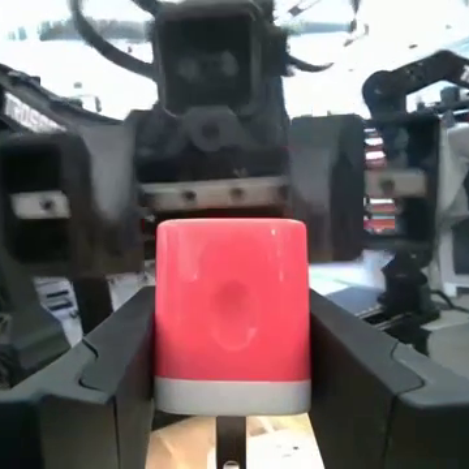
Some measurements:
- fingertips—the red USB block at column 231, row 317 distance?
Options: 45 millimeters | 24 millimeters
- 24 millimeters
